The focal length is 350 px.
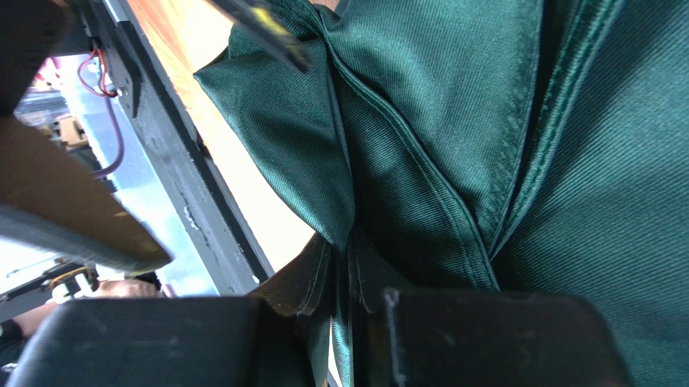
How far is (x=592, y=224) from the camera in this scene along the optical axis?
3.15 inches

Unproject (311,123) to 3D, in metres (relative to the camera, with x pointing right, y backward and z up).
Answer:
(-0.010, -0.115, 0.023)

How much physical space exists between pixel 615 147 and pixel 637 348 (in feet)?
0.16

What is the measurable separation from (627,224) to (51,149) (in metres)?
0.15

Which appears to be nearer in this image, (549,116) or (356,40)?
(549,116)

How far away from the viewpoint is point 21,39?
0.11m

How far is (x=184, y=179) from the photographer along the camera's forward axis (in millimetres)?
321

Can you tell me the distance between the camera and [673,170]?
0.07 meters

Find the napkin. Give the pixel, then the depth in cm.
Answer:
(420, 145), 10.4 cm

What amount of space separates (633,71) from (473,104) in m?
0.03

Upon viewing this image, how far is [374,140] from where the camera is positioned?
11.6 cm

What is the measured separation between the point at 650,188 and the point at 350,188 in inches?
3.15

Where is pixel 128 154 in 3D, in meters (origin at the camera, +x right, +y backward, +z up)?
(-0.287, -0.467, 0.051)

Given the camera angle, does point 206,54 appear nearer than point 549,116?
No

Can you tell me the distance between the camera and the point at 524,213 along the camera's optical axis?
0.09 metres

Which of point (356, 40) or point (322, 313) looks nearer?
point (322, 313)

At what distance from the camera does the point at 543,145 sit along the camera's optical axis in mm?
80

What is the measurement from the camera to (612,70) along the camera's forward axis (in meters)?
0.07
